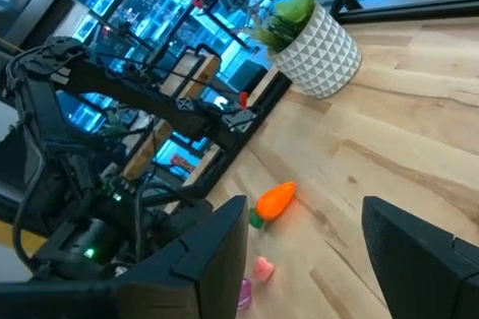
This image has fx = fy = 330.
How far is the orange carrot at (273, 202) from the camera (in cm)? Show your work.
Actual size ≈ 7.4 cm
Endpoints: (259, 215), (295, 184)
Apparent size = √((295 - 259)² + (215 - 184)²) = 48 px
Distance = focal length · actual size / apparent size = 330 · 7.4 / 48 = 50.9 cm
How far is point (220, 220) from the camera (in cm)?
8.5
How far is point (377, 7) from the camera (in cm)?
63.4
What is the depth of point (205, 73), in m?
1.784
